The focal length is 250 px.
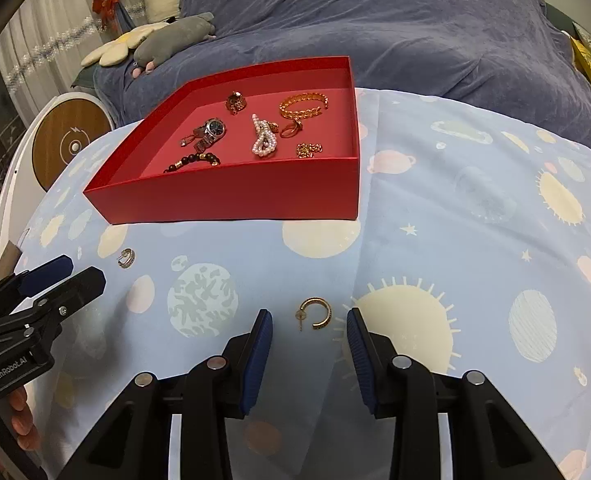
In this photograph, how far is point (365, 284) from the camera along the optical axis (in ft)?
0.449

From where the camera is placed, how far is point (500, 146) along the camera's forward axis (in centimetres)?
18.7

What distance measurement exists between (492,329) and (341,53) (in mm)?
764

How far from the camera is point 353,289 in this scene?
0.449 feet

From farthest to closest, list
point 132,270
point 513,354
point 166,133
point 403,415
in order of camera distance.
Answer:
point 166,133
point 132,270
point 513,354
point 403,415

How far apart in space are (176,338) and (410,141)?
9.53 inches

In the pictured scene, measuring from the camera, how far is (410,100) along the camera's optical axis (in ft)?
0.822

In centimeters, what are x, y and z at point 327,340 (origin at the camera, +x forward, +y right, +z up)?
(12.2, 1.6, -5.2)

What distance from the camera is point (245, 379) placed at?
0.234ft

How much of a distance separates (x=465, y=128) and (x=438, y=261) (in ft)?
0.586

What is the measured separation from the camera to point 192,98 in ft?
1.060

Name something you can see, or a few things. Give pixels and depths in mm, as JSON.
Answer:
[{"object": "watch", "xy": [210, 133], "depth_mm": 250}]

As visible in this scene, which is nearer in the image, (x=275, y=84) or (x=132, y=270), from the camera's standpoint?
(x=132, y=270)

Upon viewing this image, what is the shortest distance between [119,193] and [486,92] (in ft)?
2.872

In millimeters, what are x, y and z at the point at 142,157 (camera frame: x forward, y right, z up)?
(249, -182, 99)

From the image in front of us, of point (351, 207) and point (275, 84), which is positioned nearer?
point (351, 207)

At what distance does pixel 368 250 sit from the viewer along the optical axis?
0.149 meters

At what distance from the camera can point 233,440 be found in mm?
96
